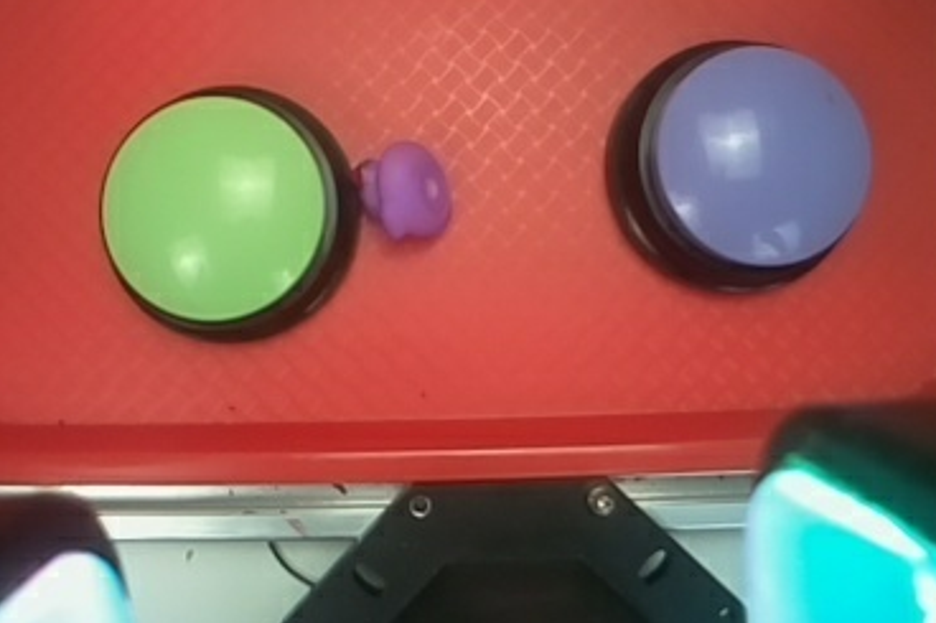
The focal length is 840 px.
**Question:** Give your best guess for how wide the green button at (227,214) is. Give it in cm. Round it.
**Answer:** 7 cm

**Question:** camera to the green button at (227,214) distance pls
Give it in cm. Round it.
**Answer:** 26 cm

